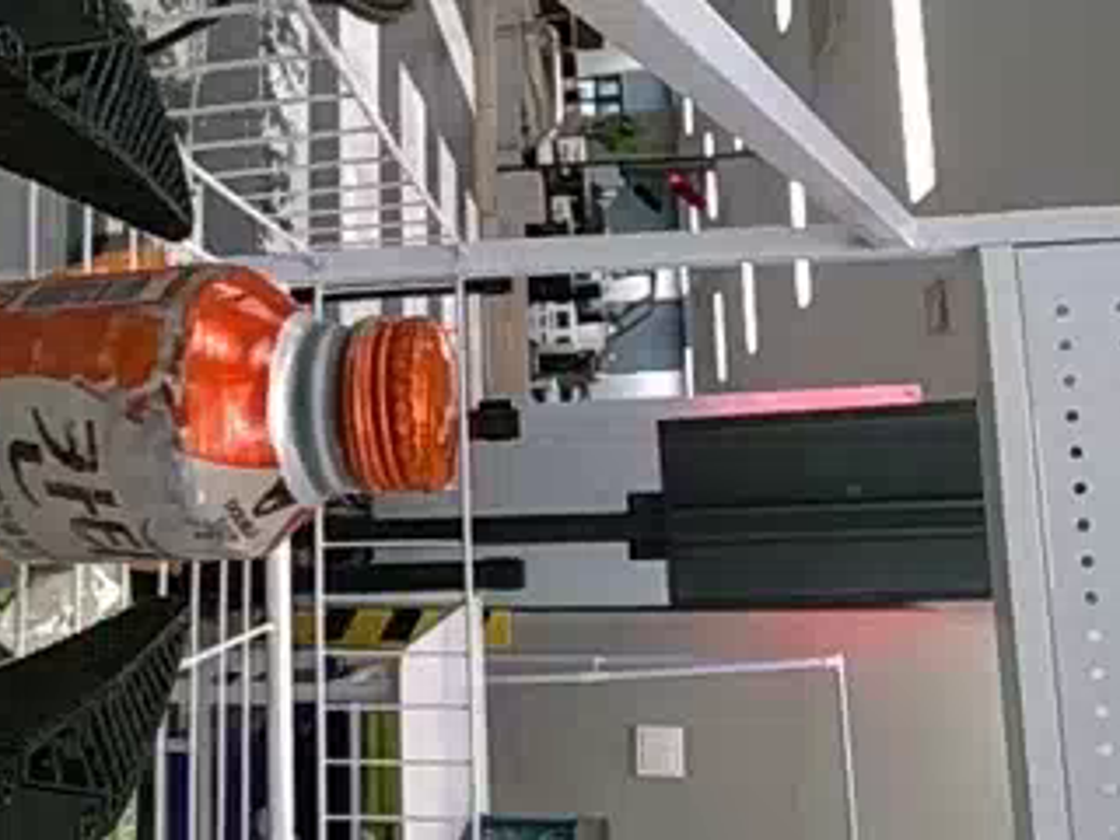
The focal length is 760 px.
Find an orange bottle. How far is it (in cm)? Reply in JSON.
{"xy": [106, 418], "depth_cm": 14.3}
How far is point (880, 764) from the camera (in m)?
1.829
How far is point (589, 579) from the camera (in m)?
1.936
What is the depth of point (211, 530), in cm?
15.0
